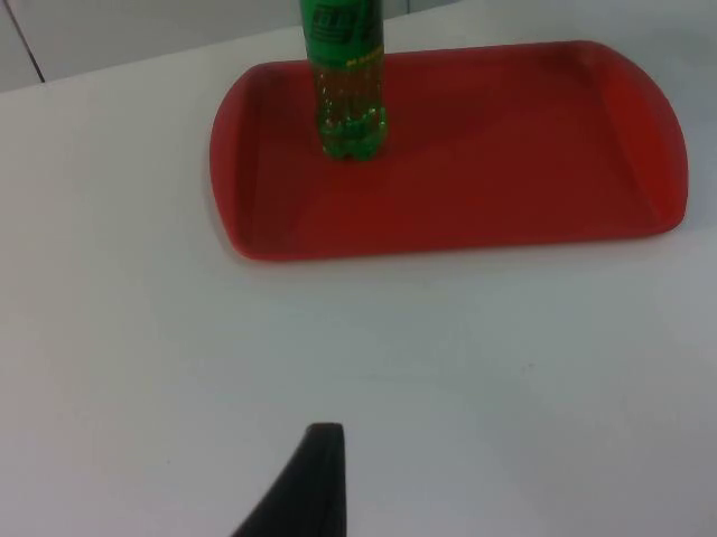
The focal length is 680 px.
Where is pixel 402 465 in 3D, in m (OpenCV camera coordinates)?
(0.024, 0.111, 0.414)

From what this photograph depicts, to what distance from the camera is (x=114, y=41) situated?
0.689m

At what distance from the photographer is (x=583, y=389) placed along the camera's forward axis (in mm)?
443

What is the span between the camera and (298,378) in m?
0.456

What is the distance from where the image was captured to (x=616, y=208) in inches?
21.18

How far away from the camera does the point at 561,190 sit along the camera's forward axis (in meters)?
0.553

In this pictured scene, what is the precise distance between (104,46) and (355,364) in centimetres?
44.7

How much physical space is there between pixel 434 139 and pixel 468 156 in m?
0.037

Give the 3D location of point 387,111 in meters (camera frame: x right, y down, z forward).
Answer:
(0.022, -0.156, 0.630)

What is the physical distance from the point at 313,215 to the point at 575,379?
0.235 metres

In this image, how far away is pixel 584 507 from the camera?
1.294 ft

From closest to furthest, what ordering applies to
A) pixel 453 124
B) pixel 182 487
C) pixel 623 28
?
pixel 182 487 < pixel 453 124 < pixel 623 28

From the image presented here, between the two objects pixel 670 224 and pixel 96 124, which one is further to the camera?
pixel 96 124

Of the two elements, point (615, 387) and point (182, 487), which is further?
point (615, 387)

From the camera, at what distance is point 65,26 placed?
0.662 meters

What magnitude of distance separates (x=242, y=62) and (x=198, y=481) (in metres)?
0.447

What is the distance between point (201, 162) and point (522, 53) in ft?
1.064

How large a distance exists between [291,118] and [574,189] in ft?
0.847

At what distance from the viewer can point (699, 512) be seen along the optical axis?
1.279 ft

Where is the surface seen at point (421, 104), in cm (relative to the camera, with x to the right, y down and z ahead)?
(5.4, -16.3, 63.4)

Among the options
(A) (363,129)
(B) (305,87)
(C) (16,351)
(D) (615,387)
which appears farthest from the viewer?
(B) (305,87)

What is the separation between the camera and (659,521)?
0.388 m

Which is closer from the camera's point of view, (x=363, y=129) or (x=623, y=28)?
(x=363, y=129)
